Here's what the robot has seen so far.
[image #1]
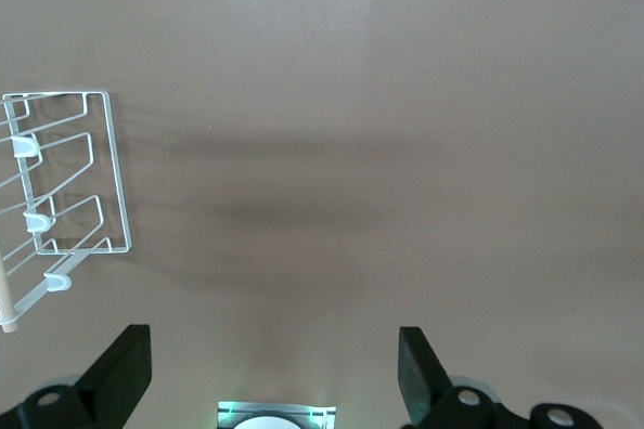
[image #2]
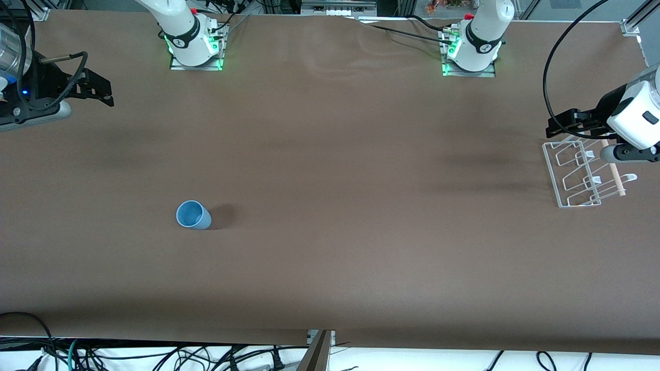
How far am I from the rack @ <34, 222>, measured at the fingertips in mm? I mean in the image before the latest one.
The rack @ <34, 222> sits 378 millimeters from the gripper's fingertips.
